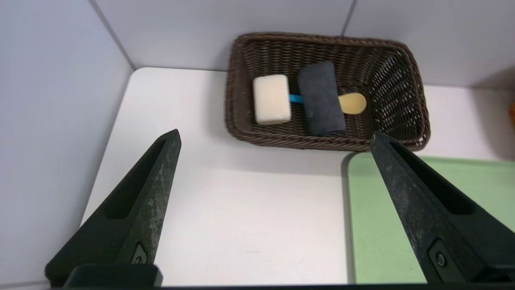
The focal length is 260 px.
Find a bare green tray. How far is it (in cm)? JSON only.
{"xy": [378, 231], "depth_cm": 40.4}
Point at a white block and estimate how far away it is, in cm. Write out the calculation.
Pixel: (272, 99)
Opposite edges: (270, 75), (273, 124)
Apparent size = √((273 - 270)² + (124 - 75)²) = 49 px
True size ≈ 8.9 cm
Depth = focal length · true size / apparent size = 260 · 8.9 / 49 = 47.2 cm
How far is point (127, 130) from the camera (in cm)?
48.3
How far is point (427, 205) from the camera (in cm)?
8.1
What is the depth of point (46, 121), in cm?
34.1
